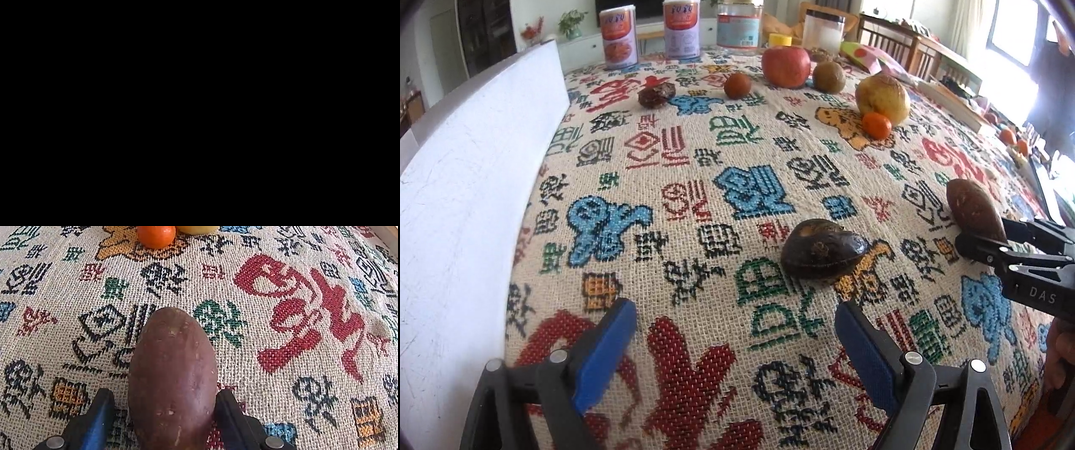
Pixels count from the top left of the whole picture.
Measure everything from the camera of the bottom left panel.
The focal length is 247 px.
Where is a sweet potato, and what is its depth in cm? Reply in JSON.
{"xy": [173, 398], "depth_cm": 8.8}
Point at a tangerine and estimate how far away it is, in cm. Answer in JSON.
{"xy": [155, 231], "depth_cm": 18.8}
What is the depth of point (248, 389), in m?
0.129
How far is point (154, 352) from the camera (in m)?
0.097
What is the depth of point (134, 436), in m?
0.112
